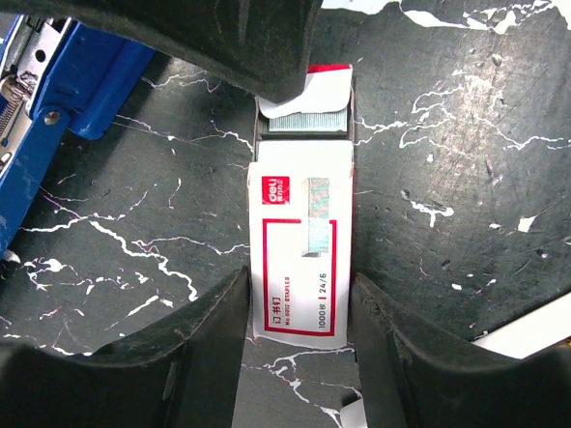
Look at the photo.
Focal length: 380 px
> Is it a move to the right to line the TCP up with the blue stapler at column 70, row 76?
no
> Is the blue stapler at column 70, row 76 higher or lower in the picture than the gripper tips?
higher
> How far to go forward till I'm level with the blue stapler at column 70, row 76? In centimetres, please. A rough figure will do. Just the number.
4
